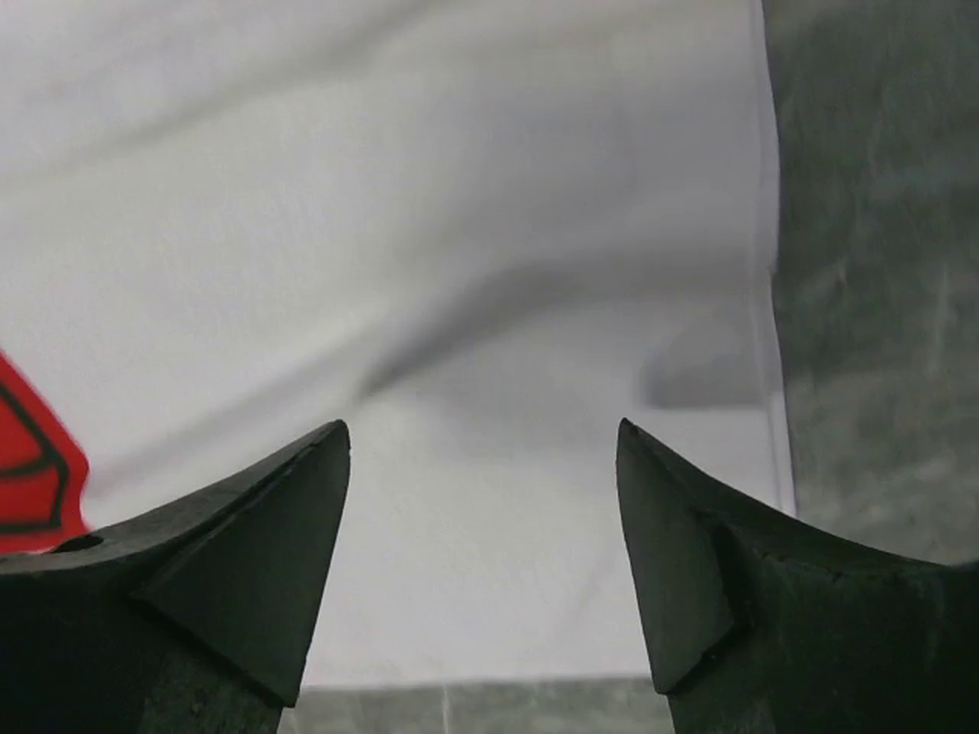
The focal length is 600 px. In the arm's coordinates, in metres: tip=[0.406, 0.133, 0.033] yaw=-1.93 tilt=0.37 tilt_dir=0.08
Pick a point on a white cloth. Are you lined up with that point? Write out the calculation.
White cloth: pixel (470, 230)
Going straight down, the gripper lands at: (495, 392)
Gap right in the picture ≈ -0.005 m
Gap up in the picture ≈ 0.046 m
Picture right, in the arm's axes = (cos(yaw), sin(yaw)) = (cos(-1.93), sin(-1.93)) = (-0.352, -0.936)
Picture up, in the arm's axes = (-sin(yaw), cos(yaw)) = (0.936, -0.352)
Move = gap right * picture right + gap up * picture up = -0.005 * (-0.352, -0.936) + 0.046 * (0.936, -0.352) = (0.045, -0.012) m
New position = tip + move = (0.406, 0.133) + (0.045, -0.012) = (0.451, 0.121) m
Length of the move = sqrt(0.045^2 + (-0.012)^2) = 0.047 m
Lined up (within 0.02 m)? 0.047 >= 0.02, so no
